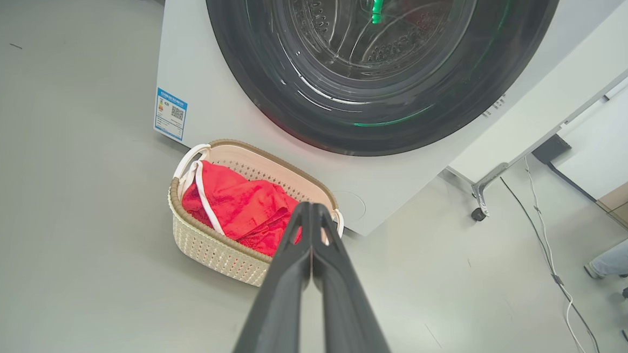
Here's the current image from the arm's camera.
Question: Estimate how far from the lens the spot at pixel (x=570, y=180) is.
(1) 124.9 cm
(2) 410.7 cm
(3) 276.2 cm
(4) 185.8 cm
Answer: 3

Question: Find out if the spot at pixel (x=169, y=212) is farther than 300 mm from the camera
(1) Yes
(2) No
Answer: 1

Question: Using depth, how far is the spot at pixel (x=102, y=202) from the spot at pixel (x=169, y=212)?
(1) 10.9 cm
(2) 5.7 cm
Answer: 1

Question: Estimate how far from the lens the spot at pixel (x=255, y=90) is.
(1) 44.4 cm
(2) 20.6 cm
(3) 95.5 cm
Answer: 1

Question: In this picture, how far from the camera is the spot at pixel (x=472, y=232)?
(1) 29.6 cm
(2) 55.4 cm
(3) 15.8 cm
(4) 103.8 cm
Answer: 4

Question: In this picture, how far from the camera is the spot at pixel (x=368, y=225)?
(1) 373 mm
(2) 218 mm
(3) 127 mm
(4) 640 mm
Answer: 4

